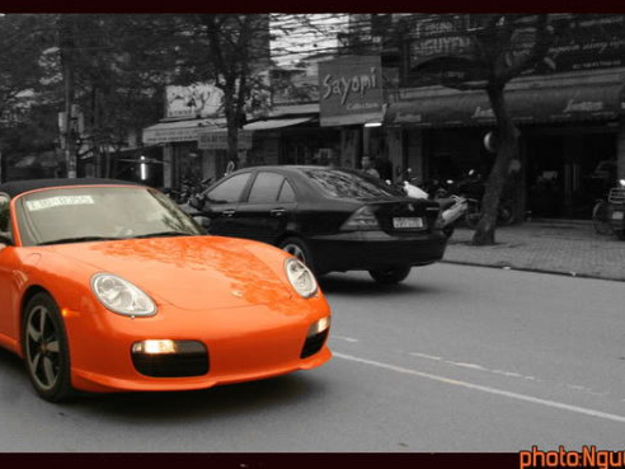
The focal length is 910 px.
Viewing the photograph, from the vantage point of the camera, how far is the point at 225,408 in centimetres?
512

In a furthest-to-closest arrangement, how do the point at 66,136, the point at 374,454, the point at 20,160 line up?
the point at 20,160
the point at 66,136
the point at 374,454

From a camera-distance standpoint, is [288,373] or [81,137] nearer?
[288,373]

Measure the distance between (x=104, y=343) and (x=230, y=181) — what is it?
21.5 ft

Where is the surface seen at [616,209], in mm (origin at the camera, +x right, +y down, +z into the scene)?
(5995, -501, 17917)

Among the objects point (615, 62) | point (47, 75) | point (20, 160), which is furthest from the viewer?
point (20, 160)

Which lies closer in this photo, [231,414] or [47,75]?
[231,414]

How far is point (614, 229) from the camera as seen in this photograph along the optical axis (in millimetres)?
17995

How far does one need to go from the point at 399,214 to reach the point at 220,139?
1350cm

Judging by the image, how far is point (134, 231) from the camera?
6.14m

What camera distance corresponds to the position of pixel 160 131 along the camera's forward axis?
33.5m

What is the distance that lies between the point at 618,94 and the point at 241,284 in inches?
626

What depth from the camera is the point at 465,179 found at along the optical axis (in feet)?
75.1

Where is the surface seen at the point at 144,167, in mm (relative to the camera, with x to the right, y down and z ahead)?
(-7196, -2878, 38728)

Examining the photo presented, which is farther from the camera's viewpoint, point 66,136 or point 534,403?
point 66,136

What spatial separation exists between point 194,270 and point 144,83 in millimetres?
25639

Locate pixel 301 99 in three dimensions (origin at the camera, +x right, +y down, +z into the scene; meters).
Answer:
(-0.35, -4.42, 29.79)

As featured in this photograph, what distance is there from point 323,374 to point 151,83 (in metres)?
24.8

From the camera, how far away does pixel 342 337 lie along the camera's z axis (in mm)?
7448

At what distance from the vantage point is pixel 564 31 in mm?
17294

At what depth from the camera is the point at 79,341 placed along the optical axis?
16.2 ft

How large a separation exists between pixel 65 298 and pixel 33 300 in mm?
430

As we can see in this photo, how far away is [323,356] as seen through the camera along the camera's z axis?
5.48m
